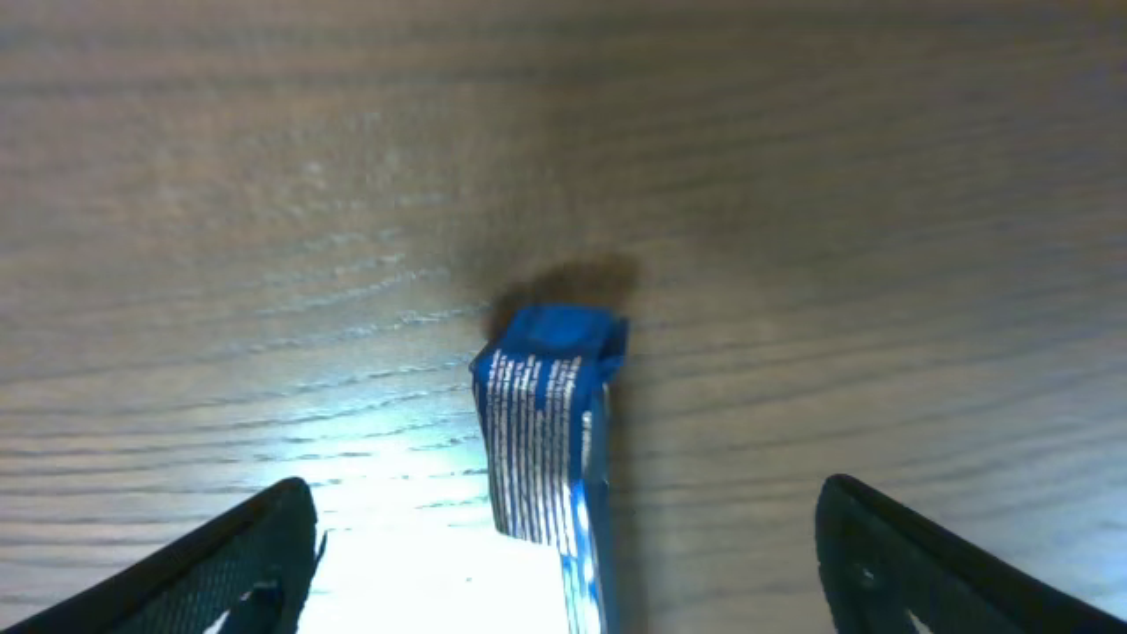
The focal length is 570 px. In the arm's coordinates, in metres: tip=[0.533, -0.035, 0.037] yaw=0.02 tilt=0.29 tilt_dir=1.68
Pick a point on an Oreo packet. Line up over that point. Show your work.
Oreo packet: pixel (546, 368)
Going straight down, the gripper lands at: (560, 482)
Offset right in the image ~ -0.003 m
Offset up in the image ~ 0.021 m
Image right, in the arm's axes = (cos(yaw), sin(yaw)) = (cos(0.02), sin(0.02)) = (1.000, 0.020)
Image up, in the arm's axes = (-sin(yaw), cos(yaw)) = (-0.020, 1.000)
Move = offset right * image right + offset up * image up = -0.003 * (1.000, 0.020) + 0.021 * (-0.020, 1.000) = (-0.003, 0.021) m
Goal = tip + move = (0.533, -0.035) + (-0.003, 0.021) = (0.530, -0.014) m
Distance to move = sqrt((-0.003)**2 + 0.021**2) = 0.021 m
Lined up before the move (within 0.02 m)? 0.021 >= 0.02, so no
